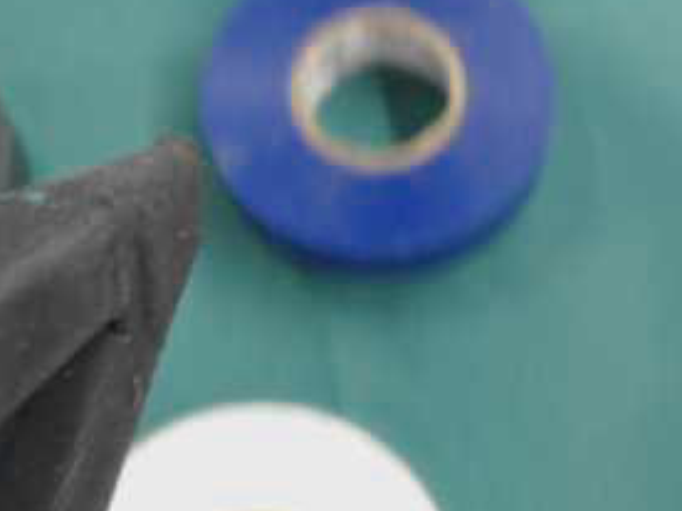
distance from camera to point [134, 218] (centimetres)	14
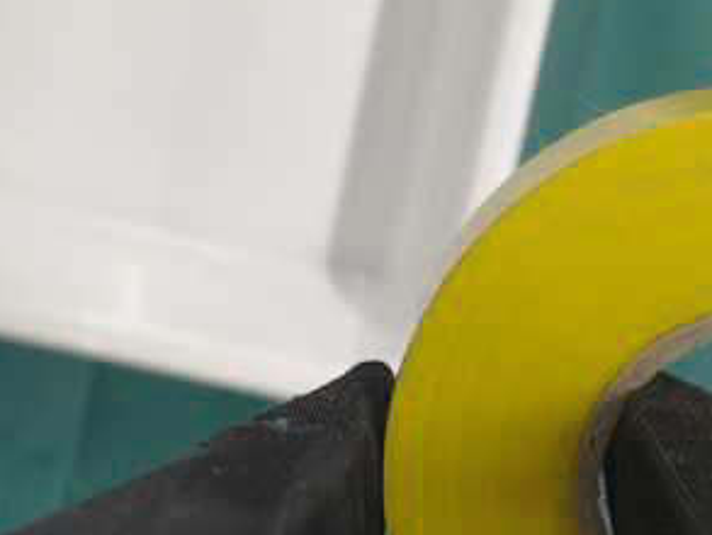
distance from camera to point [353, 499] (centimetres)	14
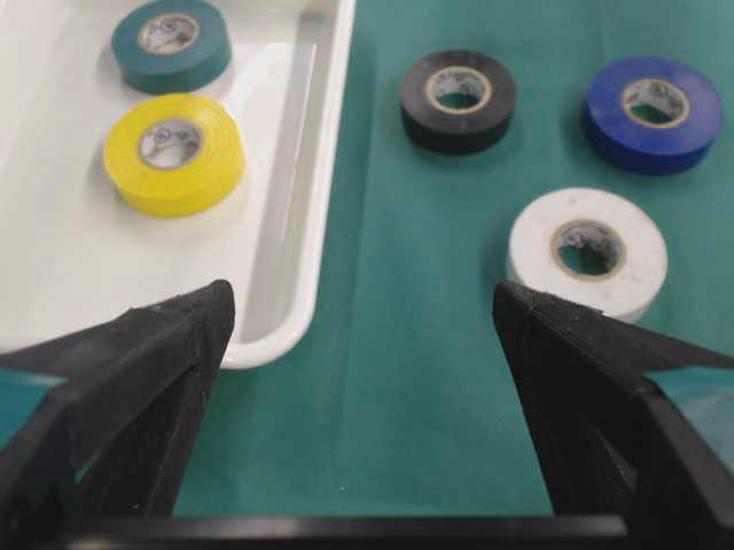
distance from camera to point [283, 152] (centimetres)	43
